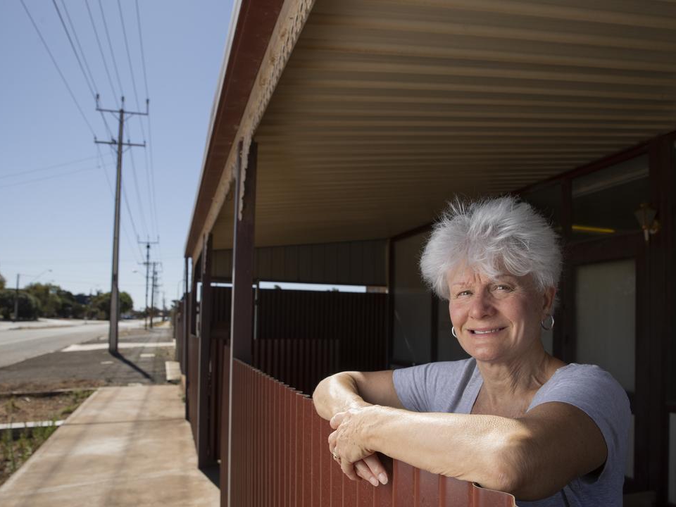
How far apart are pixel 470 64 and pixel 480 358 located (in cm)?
202

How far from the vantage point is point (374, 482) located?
1263mm

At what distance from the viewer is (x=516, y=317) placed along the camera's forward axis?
1563mm

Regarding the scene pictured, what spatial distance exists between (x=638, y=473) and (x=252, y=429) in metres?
2.90

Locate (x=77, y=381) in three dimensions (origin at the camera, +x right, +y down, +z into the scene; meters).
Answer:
(-5.77, 2.84, 14.56)

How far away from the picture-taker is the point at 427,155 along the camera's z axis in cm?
500

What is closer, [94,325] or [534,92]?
[534,92]

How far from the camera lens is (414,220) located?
8.52 meters

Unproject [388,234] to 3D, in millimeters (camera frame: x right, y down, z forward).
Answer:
(802, -297, 10103)

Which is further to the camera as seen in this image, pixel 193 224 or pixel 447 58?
pixel 193 224

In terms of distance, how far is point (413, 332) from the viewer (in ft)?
31.1

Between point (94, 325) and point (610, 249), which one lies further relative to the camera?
point (94, 325)

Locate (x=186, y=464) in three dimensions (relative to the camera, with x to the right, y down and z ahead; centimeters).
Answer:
(-155, 217, 666)

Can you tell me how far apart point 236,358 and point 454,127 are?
208cm

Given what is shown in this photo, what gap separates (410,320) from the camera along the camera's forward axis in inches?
378

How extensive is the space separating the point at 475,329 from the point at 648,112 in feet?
10.2

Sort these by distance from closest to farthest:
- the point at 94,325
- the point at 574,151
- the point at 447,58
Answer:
the point at 447,58 < the point at 574,151 < the point at 94,325

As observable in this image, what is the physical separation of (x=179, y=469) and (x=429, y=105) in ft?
15.1

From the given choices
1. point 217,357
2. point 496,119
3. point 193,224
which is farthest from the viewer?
point 193,224

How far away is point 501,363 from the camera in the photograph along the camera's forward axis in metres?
1.59

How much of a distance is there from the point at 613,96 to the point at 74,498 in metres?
5.20

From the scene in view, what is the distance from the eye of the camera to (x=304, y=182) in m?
5.98

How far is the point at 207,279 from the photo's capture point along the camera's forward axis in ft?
25.0
